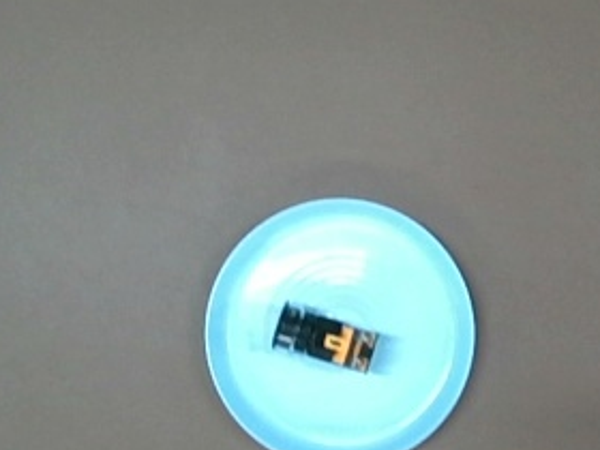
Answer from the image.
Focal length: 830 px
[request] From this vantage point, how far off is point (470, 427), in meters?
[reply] 0.566 meters
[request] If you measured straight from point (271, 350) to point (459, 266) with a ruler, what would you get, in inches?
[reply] 5.7 inches
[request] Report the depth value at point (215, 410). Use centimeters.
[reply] 59.9 centimeters
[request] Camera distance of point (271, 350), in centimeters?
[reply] 59.1 centimeters
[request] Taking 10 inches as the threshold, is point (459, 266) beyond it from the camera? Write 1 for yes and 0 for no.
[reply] 1
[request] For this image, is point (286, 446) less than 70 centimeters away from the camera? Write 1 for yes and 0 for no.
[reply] 1
